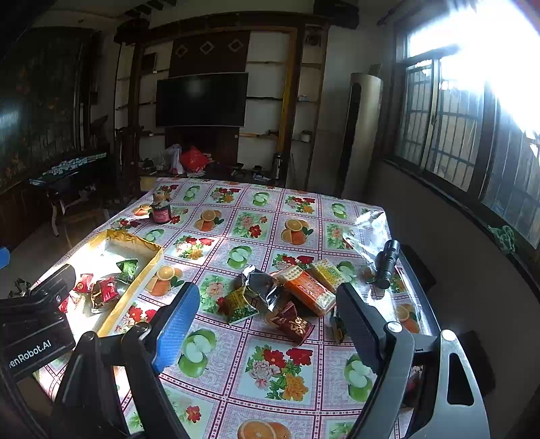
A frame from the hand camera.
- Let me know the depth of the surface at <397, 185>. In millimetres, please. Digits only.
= 1524
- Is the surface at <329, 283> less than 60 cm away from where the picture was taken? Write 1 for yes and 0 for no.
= 1
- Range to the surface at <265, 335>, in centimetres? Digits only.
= 29.7
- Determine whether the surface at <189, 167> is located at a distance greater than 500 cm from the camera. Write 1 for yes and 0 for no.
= 0
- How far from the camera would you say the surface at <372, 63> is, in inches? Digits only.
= 61.0
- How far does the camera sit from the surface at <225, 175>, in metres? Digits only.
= 2.156
